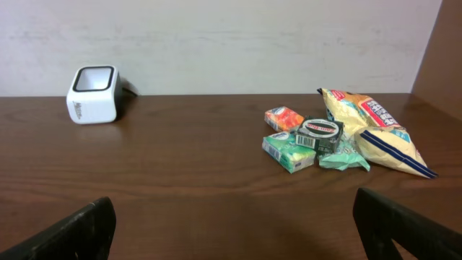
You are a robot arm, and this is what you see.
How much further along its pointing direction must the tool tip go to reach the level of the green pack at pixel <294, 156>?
0.24 m along the approach axis.
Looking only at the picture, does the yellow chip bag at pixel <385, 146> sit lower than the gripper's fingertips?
No.
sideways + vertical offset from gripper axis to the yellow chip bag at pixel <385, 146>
It's 0.23 m right and 0.09 m down.
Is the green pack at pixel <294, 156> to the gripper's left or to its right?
That's right.
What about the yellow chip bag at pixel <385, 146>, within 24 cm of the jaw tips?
No
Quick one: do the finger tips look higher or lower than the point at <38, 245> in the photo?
The finger tips are higher in the photo.
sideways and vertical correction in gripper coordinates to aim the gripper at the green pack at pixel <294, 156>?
Move the gripper 0.10 m right and 0.11 m down.
